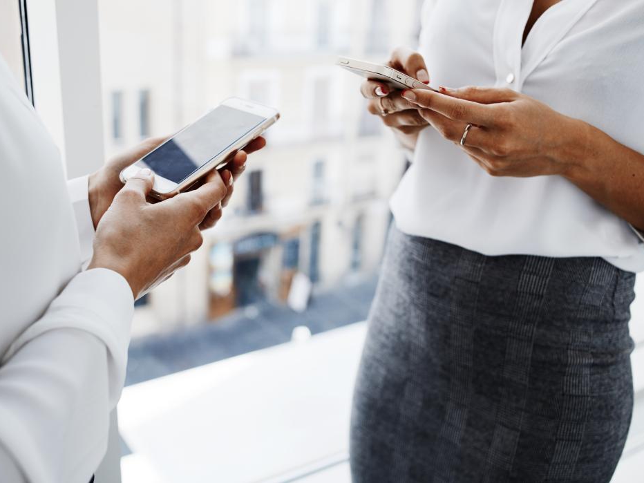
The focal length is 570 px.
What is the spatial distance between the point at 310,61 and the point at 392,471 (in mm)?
2560

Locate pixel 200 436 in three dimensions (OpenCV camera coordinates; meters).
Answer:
(-0.30, 0.48, 1.39)

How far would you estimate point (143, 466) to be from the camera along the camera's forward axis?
3.96 feet

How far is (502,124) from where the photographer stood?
2.01 ft

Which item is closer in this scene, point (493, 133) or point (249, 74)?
point (493, 133)

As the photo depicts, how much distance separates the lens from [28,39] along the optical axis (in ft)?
2.47

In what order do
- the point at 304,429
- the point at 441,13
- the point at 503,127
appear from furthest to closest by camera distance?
the point at 304,429 > the point at 441,13 > the point at 503,127

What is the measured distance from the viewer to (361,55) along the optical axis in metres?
3.02

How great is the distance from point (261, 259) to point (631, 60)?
251 centimetres

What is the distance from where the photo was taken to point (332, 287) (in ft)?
10.1

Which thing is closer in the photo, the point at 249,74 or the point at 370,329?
the point at 370,329

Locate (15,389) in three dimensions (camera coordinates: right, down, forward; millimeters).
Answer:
(-189, 91, 351)

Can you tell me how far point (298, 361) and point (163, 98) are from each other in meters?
1.49

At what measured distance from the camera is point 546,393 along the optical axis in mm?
721

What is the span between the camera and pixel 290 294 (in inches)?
116

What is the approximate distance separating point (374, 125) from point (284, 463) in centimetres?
232

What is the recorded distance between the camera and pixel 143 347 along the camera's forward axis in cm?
246

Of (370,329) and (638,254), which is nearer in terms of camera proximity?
(638,254)

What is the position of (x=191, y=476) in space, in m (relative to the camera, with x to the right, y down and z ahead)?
(-0.29, 0.52, 1.26)

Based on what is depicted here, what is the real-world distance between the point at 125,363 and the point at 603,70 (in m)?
0.60

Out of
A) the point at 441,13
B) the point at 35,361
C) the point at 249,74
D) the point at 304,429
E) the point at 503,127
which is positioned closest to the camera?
the point at 35,361

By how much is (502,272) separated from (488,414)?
201 millimetres

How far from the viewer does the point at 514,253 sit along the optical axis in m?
0.71
